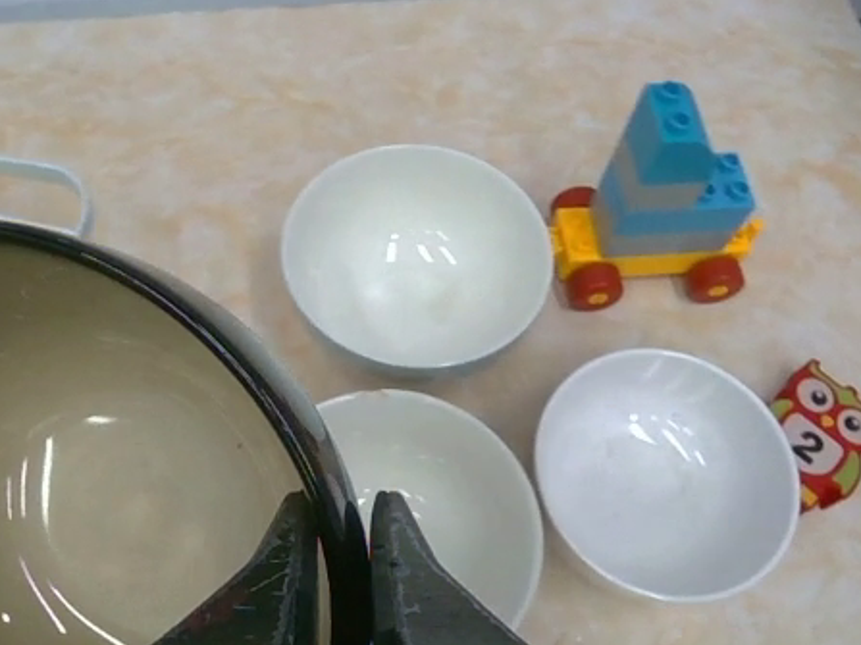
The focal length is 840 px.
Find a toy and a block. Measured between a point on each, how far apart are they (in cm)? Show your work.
Toy: at (665, 224), depth ≈ 39.3 cm
Block: at (665, 137), depth ≈ 34.0 cm
Difference across the image ≈ 3.1 cm
Depth difference = 39.3 - 34.0 = 5.3 cm
Straight-line distance = √(difference across the image² + depth difference²) = √(3.1² + 5.3²) = 6.1 cm
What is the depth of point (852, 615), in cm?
37.6
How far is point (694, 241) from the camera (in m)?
0.41
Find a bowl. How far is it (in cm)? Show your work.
Location: (665, 470)
Edge pixels: (667, 351), (667, 599)
Size in pixels = 599 - 351 = 248 px
Real size ≈ 10.8 cm
Distance from the camera = focal length · real size / size in pixels = 840 · 10.8 / 248 = 36.6 cm
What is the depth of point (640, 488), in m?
0.39
